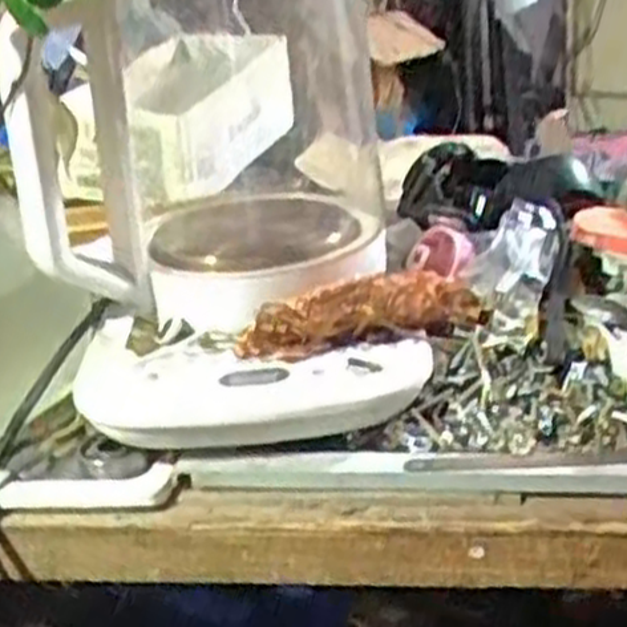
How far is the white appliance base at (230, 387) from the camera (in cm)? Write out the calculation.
Endpoints: (73, 378), (410, 403)
Actual span ~ 15.7 cm
Span in the image = sqrt((410 - 73)**2 + (403 - 378)**2) = 338 px
Focal length ~ 1040 px
Depth = focal length * actual span / span in the image = 1040 * 15.7 / 338 = 48.3 cm
